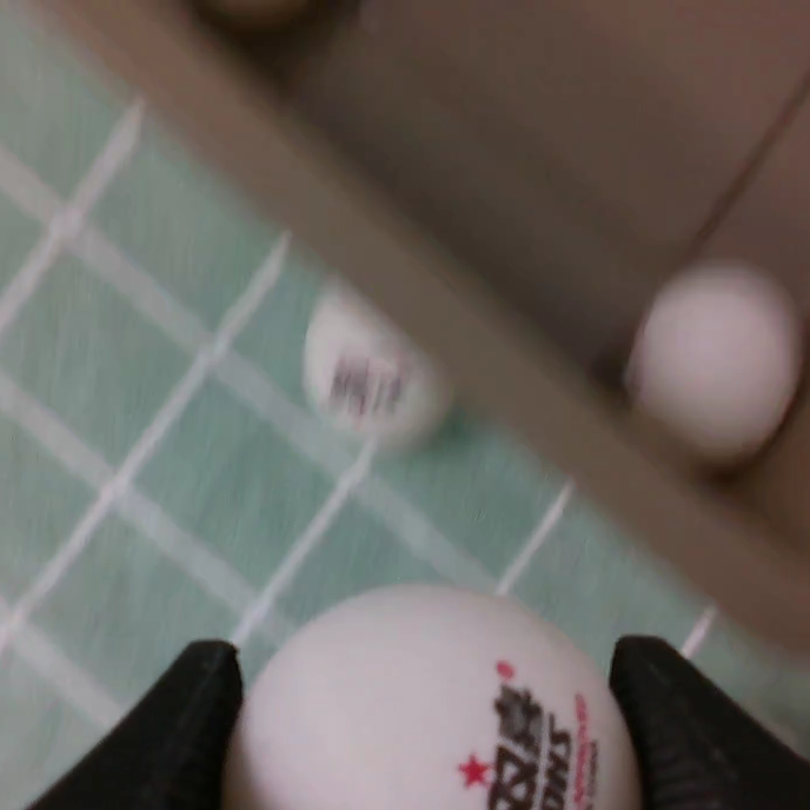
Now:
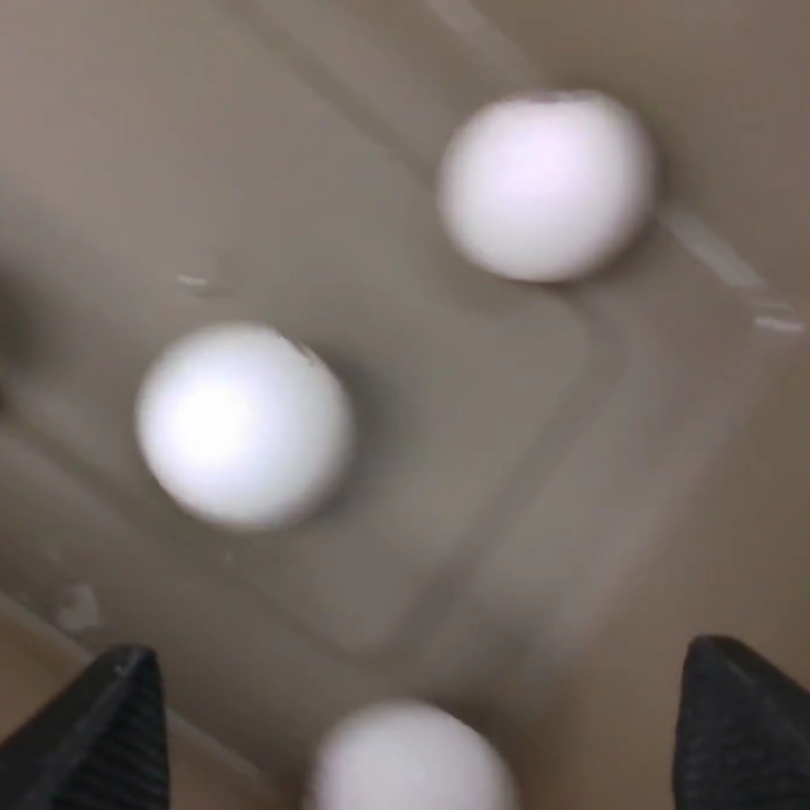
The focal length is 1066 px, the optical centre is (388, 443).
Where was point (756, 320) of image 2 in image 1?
out of view
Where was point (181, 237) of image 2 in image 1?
out of view
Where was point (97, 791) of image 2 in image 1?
on the gripper
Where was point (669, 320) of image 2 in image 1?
out of view
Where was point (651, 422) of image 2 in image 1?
out of view
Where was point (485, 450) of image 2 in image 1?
out of view
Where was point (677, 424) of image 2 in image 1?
out of view
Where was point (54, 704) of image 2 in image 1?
on the gripper
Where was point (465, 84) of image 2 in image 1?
out of view
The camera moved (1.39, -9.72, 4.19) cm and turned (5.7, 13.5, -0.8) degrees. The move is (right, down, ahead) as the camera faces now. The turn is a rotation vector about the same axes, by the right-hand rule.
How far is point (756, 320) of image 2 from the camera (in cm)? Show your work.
In image 1: out of view, so can't triangulate
Estimated depth ≈ 26.2 cm
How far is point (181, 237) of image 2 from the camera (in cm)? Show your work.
In image 1: out of view, so can't triangulate
Estimated depth ≈ 23.1 cm
